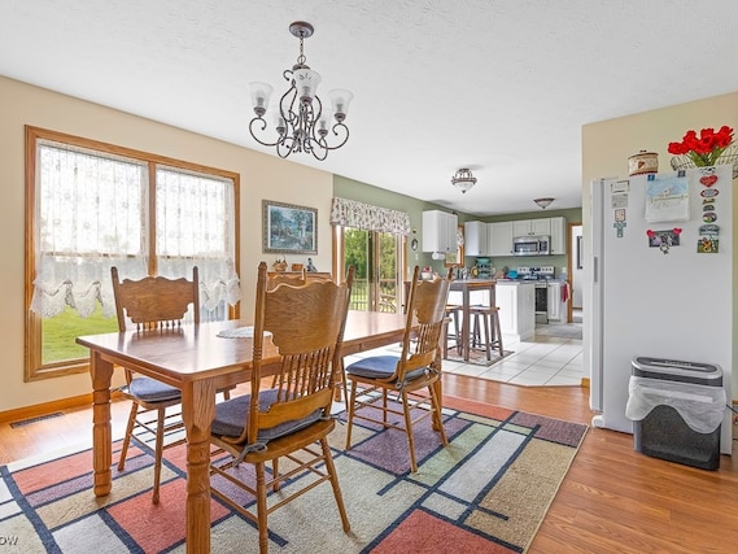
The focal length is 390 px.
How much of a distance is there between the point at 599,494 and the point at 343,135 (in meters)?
3.32

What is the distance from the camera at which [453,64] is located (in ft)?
8.14

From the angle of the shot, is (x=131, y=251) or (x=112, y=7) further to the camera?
(x=131, y=251)

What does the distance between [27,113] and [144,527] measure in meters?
2.88

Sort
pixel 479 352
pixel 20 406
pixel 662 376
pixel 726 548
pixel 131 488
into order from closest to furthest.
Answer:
pixel 726 548
pixel 131 488
pixel 662 376
pixel 20 406
pixel 479 352

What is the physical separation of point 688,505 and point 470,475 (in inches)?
36.8

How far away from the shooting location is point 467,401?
314 cm

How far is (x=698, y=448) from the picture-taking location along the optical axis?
6.92 ft

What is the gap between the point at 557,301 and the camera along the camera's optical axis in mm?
7675

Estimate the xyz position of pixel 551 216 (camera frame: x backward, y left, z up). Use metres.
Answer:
(-8.19, -3.77, 1.26)

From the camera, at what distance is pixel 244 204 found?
410cm

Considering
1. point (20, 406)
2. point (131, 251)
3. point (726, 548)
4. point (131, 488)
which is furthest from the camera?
point (131, 251)

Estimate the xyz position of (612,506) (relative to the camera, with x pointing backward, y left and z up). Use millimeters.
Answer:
(-1763, -1079, -1017)

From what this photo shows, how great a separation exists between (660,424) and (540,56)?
7.32 feet

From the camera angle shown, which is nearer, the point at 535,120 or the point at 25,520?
the point at 25,520

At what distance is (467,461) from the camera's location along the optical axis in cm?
215

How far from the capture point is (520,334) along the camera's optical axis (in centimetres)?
593

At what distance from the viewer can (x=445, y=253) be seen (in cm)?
733

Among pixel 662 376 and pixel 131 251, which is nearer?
pixel 662 376

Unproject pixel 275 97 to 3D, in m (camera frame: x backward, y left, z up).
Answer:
(-2.92, 0.70, 1.34)

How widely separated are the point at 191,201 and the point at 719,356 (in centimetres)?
407

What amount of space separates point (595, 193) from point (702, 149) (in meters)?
0.56

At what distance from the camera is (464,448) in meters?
2.31
